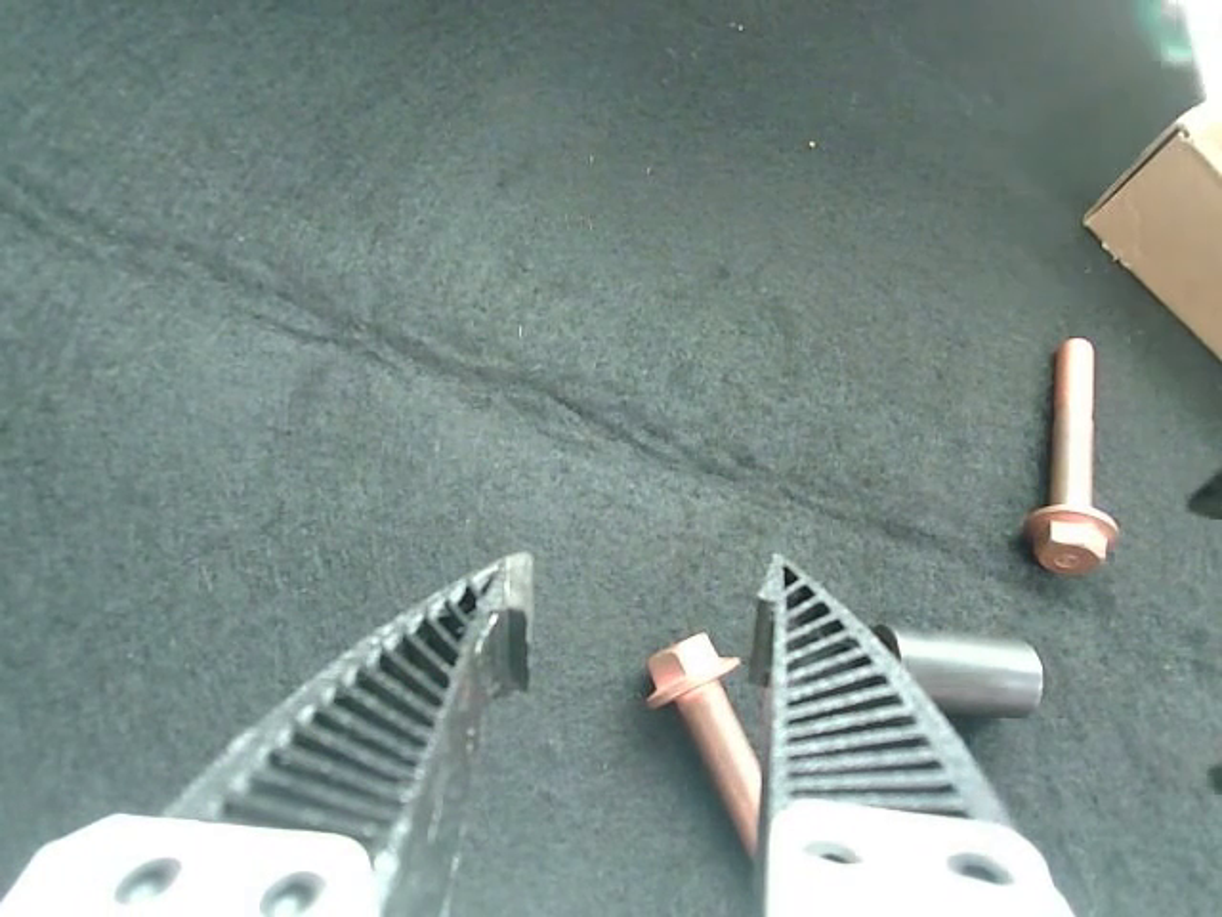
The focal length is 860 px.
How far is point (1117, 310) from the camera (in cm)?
27.0
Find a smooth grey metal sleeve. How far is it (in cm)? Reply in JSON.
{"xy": [969, 671], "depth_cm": 18.2}
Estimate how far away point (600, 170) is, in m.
0.250
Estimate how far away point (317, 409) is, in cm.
19.8
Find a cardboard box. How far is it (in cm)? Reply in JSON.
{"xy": [1167, 220], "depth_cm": 26.1}
